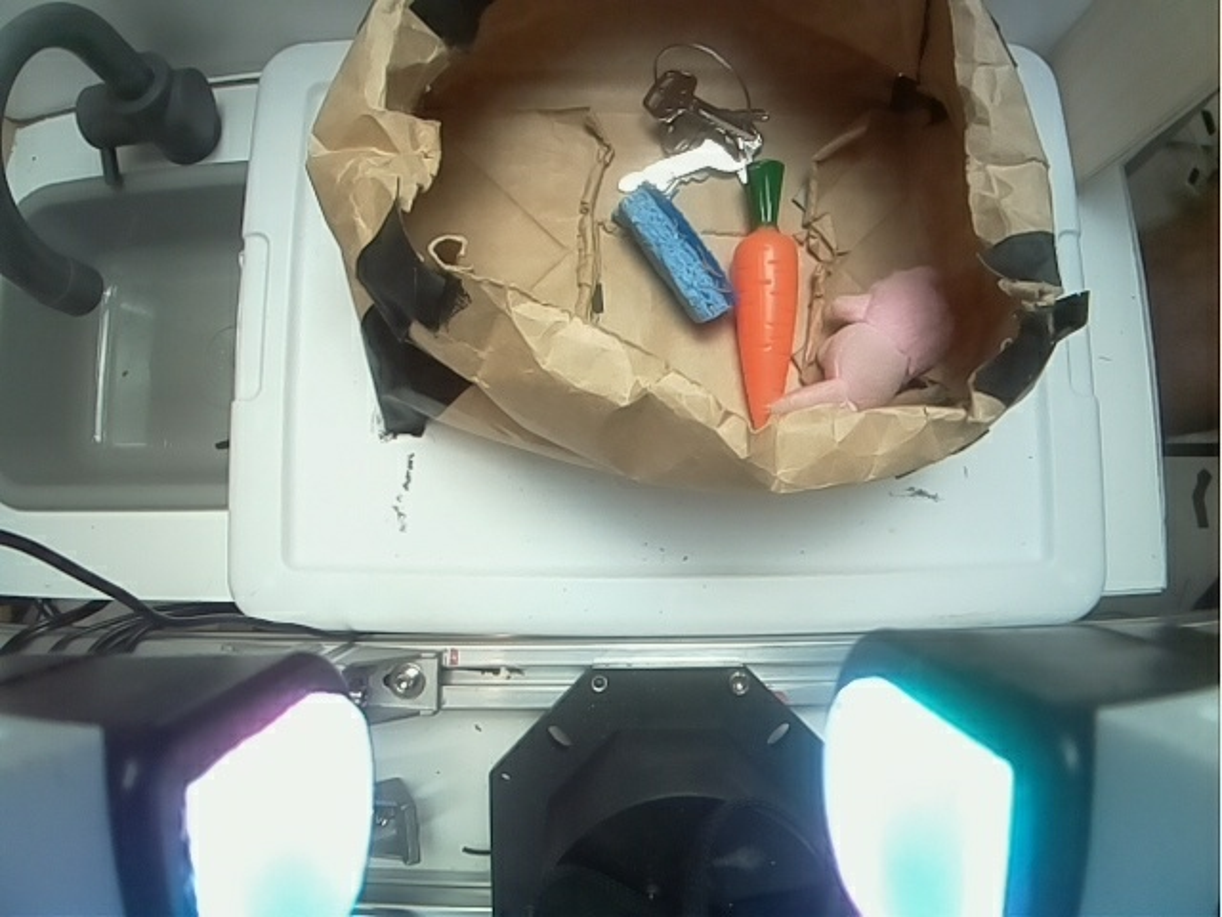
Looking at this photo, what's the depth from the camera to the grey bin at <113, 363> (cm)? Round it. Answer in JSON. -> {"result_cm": 33}
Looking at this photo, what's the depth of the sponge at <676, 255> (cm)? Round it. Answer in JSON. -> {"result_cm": 28}
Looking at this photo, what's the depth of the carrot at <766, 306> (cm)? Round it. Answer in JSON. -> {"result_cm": 29}
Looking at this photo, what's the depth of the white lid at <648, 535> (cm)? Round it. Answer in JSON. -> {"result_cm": 30}
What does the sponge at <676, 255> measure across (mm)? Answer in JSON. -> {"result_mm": 24}
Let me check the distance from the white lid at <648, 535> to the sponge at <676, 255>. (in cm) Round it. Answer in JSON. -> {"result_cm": 13}
